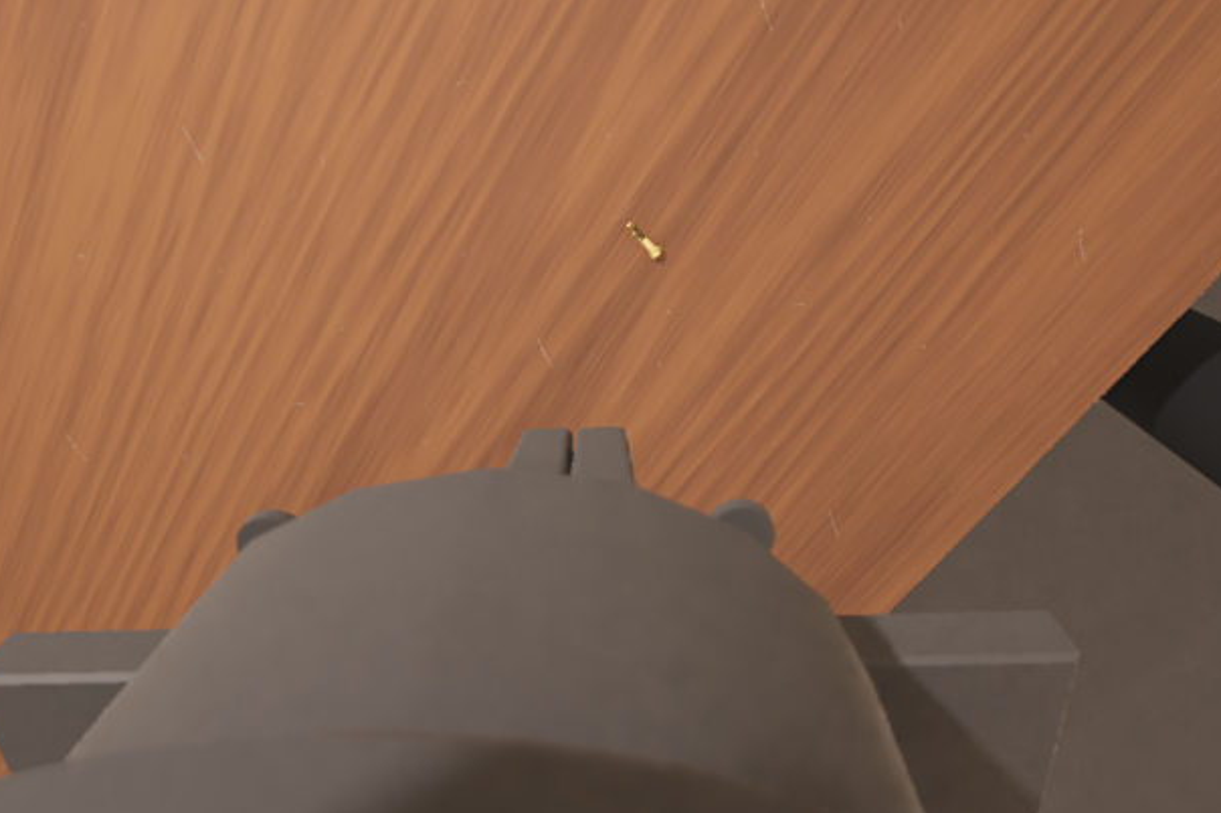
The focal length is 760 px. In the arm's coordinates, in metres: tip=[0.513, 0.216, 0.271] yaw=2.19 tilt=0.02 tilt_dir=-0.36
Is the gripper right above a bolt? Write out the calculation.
Bolt: pixel (645, 241)
Going straight down, the gripper lands at: (626, 177)
Offset right in the picture ~ 0.010 m
Offset up in the picture ~ -0.031 m
Picture right, in the arm's axes = (cos(yaw), sin(yaw)) = (cos(2.19), sin(2.19)) = (-0.580, 0.814)
Picture up, in the arm's axes = (-sin(yaw), cos(yaw)) = (-0.814, -0.580)
Move = offset right * picture right + offset up * picture up = 0.010 * (-0.580, 0.814) + (-0.031) * (-0.814, -0.580) = (0.019, 0.026) m
New position = tip + move = (0.513, 0.216) + (0.019, 0.026) = (0.532, 0.242) m
Length of the move = sqrt(0.019**2 + 0.026**2) = 0.032 m
Lined up (within 0.02 m)? 0.032 >= 0.02, so no
